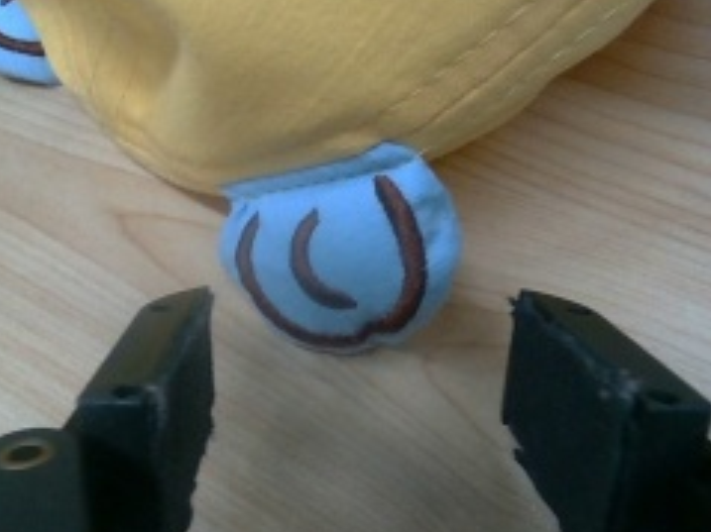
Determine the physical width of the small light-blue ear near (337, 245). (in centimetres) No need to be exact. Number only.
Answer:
4
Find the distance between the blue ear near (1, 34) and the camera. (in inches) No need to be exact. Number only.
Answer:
7
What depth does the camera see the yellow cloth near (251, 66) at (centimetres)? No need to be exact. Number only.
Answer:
9
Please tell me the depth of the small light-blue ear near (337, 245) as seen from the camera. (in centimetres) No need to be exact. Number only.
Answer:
11
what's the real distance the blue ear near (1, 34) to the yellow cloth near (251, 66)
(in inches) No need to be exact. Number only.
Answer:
4
